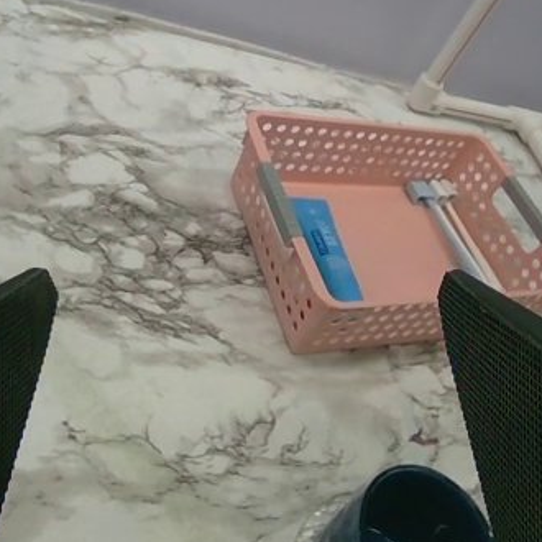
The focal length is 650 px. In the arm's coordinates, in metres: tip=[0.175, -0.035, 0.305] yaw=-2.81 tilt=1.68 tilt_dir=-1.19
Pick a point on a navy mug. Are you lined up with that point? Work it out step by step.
Navy mug: at (413, 531)
Where the gripper would land if it went straight down: below the picture
Offset right in the picture ~ 0.206 m
Offset up in the picture ~ 0.061 m
Picture right, in the arm's axes = (cos(yaw), sin(yaw)) = (cos(-2.81), sin(-2.81)) = (-0.946, -0.326)
Picture up, in the arm's axes = (-sin(yaw), cos(yaw)) = (0.326, -0.946)
Move = offset right * picture right + offset up * picture up = 0.206 * (-0.946, -0.326) + 0.061 * (0.326, -0.946) = (-0.175, -0.125) m
Goal = tip + move = (0.175, -0.035) + (-0.175, -0.125) = (0.000, -0.160) m
Length of the move = sqrt((-0.175)**2 + (-0.125)**2) = 0.215 m
Lined up (within 0.02 m)? 0.215 >= 0.02, so no
